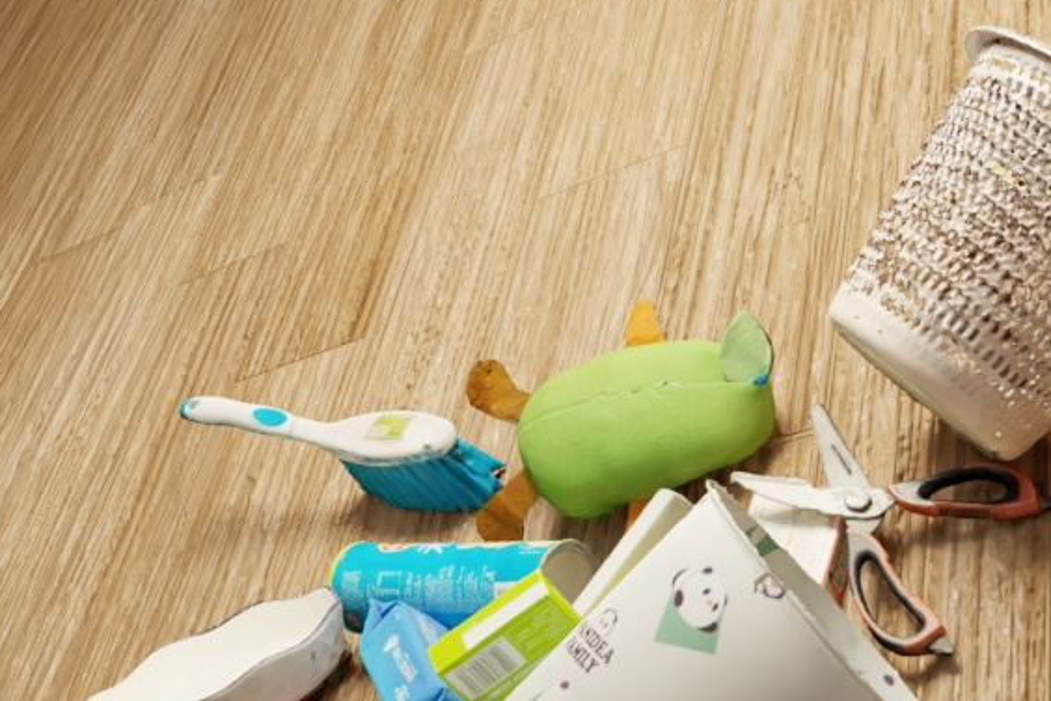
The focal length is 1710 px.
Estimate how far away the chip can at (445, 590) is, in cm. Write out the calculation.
Edge pixels: (327, 583), (594, 569)
True span parallel to the image plane ≈ 19.4 cm
Span in the image = √((594 − 327)² + (583 − 569)²) = 267 px
Distance = focal length × true span / span in the image = 1710 × 19.4 / 267 = 124.2 cm
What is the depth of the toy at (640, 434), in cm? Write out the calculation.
Edge pixels: (477, 517), (774, 404)
True span parallel to the image plane ≈ 23.0 cm
Span in the image = √((774 − 477)² + (517 − 404)²) = 318 px
Distance = focal length × true span / span in the image = 1710 × 23.0 / 318 = 123.7 cm
